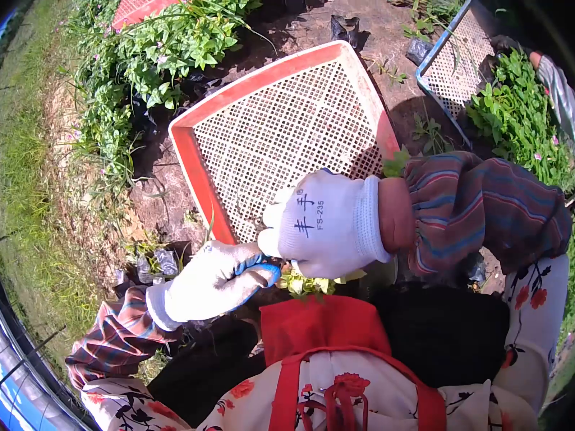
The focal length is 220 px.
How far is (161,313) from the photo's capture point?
0.176 m

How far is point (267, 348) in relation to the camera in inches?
13.58

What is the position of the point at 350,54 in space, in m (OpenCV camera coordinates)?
(0.124, -0.305, 0.321)

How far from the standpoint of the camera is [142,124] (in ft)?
1.435

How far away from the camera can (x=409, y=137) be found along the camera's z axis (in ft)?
1.298

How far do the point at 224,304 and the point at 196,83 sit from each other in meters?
0.431

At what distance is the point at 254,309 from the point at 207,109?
19.30 inches

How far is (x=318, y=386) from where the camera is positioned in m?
0.167

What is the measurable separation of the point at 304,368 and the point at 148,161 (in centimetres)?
58.6

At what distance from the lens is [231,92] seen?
0.394 m

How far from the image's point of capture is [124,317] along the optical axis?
16.3 cm

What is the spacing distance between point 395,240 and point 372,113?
0.338m

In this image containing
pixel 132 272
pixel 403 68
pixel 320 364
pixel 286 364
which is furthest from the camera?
pixel 132 272

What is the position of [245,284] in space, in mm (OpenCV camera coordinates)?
(-39, 65, 197)

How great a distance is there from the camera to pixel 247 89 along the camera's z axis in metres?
0.406

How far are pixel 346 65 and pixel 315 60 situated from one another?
63 millimetres

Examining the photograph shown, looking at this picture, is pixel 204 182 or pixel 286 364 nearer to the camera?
pixel 286 364

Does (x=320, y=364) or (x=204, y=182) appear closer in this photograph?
(x=320, y=364)

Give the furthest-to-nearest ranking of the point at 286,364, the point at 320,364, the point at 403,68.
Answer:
the point at 403,68
the point at 286,364
the point at 320,364

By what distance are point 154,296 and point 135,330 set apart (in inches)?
1.79

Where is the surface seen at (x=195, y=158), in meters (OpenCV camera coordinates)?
(-0.210, -0.134, 0.465)

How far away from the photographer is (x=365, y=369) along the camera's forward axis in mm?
171

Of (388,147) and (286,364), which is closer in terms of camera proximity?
(286,364)
